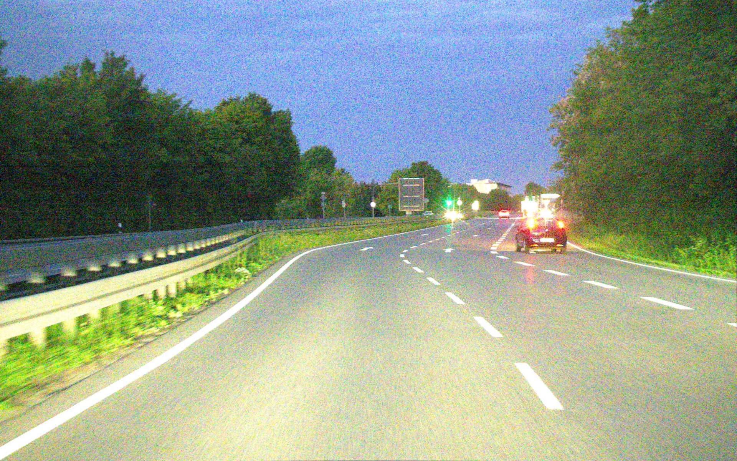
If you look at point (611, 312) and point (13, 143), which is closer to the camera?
point (611, 312)

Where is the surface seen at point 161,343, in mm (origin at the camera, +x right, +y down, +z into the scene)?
(-2349, 1344, 15115)

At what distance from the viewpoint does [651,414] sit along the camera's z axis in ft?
34.2

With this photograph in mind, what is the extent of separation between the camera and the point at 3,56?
60.2 m

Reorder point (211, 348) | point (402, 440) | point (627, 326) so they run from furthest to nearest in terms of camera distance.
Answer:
1. point (627, 326)
2. point (211, 348)
3. point (402, 440)

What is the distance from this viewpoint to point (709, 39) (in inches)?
1804

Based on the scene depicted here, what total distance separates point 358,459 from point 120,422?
2.11 meters

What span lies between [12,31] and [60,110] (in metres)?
6.00

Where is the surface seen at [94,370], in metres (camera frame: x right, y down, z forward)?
(-2.52, 1.33, 12.19)

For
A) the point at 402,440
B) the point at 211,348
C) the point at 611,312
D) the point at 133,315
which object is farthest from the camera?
the point at 611,312

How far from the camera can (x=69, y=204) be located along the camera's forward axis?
68723 mm

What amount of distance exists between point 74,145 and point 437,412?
5794 centimetres

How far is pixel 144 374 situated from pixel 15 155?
50.0 meters

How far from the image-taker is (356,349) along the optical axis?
14.9 m

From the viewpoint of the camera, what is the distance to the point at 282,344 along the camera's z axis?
600 inches

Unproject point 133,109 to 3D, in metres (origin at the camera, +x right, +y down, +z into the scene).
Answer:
(-13.49, -6.73, 76.44)

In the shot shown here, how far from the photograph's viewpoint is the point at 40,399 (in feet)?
34.4

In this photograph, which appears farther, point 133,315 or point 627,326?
point 627,326

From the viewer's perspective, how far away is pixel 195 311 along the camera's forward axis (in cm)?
1928

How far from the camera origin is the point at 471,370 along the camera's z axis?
1318 centimetres

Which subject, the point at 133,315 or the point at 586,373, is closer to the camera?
the point at 586,373

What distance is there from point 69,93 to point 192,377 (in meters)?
57.0

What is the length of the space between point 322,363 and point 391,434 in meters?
4.21
